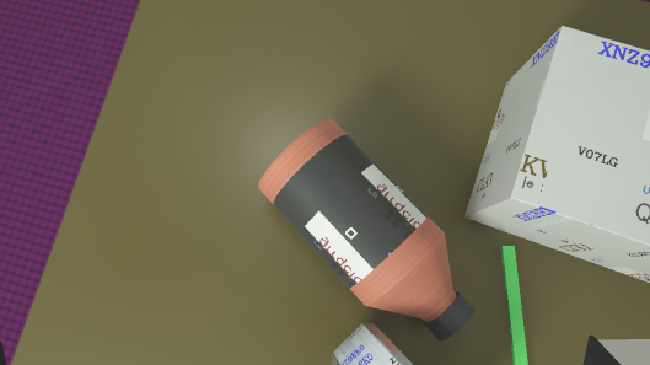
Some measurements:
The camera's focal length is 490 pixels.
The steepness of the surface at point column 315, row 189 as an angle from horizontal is 18°.
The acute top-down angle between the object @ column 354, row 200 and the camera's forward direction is 47°.
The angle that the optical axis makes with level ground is 79°.
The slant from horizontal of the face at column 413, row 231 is 27°.
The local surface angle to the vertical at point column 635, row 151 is 90°.
